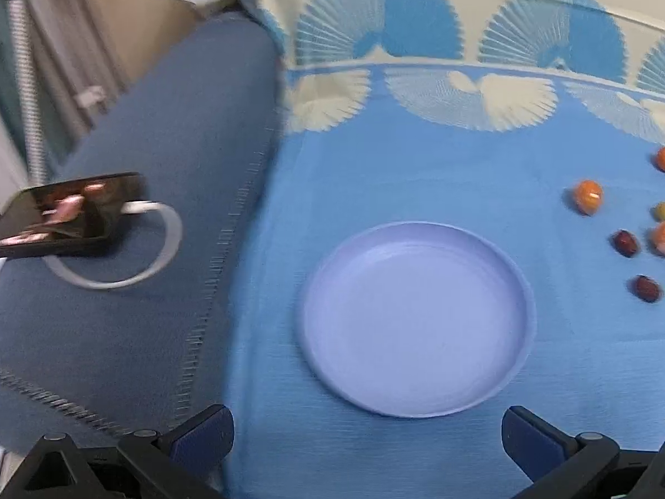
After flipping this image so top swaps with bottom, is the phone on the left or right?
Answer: left
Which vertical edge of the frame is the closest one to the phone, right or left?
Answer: left
